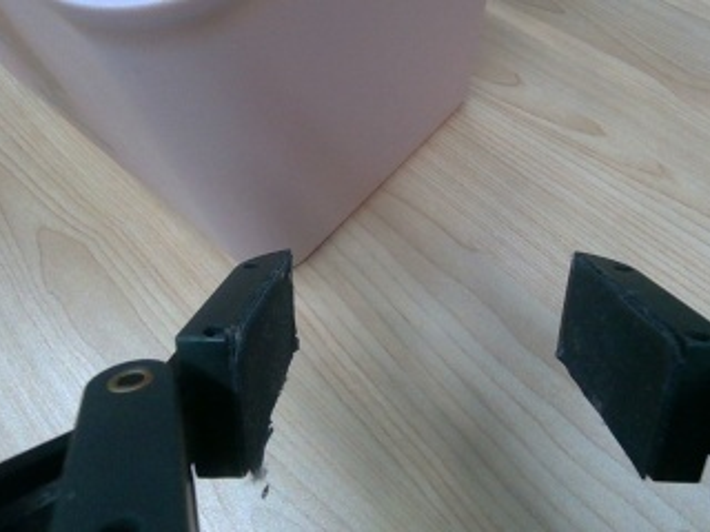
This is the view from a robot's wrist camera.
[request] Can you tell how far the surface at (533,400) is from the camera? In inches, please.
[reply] 6.9 inches
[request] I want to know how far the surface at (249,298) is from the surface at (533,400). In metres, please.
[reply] 0.133 metres
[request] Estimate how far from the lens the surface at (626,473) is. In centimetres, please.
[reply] 16.1 centimetres
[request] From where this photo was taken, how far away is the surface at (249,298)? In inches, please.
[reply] 3.2 inches
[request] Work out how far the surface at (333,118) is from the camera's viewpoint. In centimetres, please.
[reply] 16.3 centimetres
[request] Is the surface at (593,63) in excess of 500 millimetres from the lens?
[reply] No
